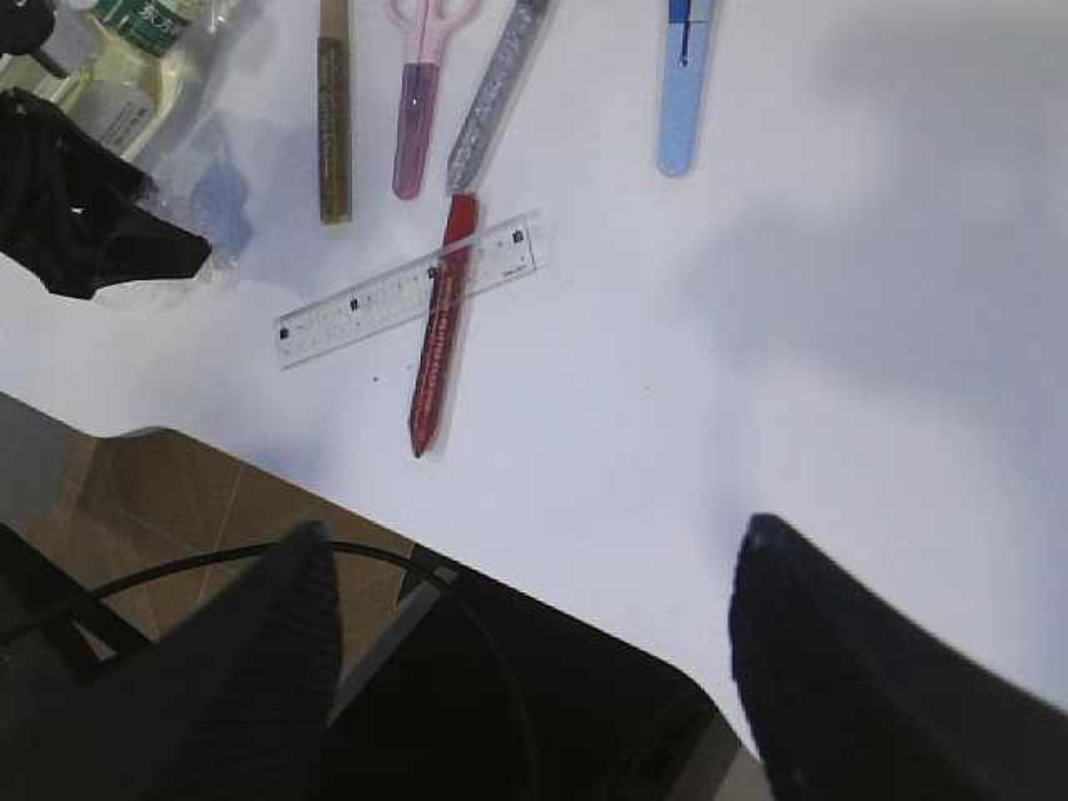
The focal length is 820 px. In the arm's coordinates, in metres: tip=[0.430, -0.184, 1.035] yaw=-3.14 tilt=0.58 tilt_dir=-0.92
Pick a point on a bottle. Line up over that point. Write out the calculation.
Bottle: at (124, 90)
Going straight down, the gripper lands at: (731, 441)
Gap right in the picture: about -0.326 m
Gap up in the picture: about 0.189 m
Picture right, in the arm's axes = (cos(yaw), sin(yaw)) = (cos(-3.14), sin(-3.14)) = (-1.000, -0.002)
Picture up, in the arm's axes = (-sin(yaw), cos(yaw)) = (0.002, -1.000)
Move = gap right * picture right + gap up * picture up = -0.326 * (-1.000, -0.002) + 0.189 * (0.002, -1.000) = (0.326, -0.188) m
New position = tip + move = (0.430, -0.184) + (0.326, -0.188) = (0.756, -0.372) m
Length of the move = sqrt(0.326^2 + (-0.188)^2) = 0.376 m
Already lined up (within 0.02 m)? 0.376 >= 0.02, so no
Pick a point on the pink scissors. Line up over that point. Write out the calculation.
Pink scissors: at (428, 29)
Going straight down, the gripper lands at: (731, 441)
Gap right in the picture: about -0.154 m
Gap up in the picture: about 0.209 m
Picture right, in the arm's axes = (cos(yaw), sin(yaw)) = (cos(-3.14), sin(-3.14)) = (-1.000, -0.002)
Picture up, in the arm's axes = (-sin(yaw), cos(yaw)) = (0.002, -1.000)
Move = gap right * picture right + gap up * picture up = -0.154 * (-1.000, -0.002) + 0.209 * (0.002, -1.000) = (0.154, -0.209) m
New position = tip + move = (0.430, -0.184) + (0.154, -0.209) = (0.584, -0.393) m
Length of the move = sqrt(0.154^2 + (-0.209)^2) = 0.260 m
Already lined up (within 0.02 m)? 0.260 >= 0.02, so no
